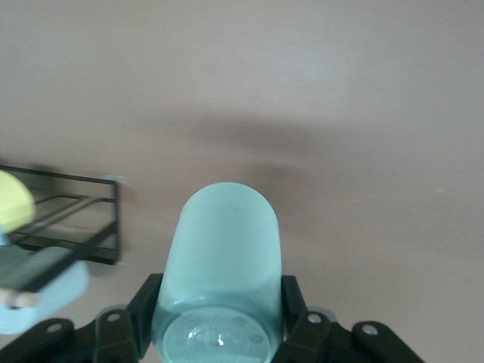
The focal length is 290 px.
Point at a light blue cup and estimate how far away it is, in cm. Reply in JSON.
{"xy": [219, 310], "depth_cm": 11.4}
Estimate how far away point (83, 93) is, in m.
0.38
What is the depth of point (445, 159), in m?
0.36
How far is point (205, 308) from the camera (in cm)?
11.3
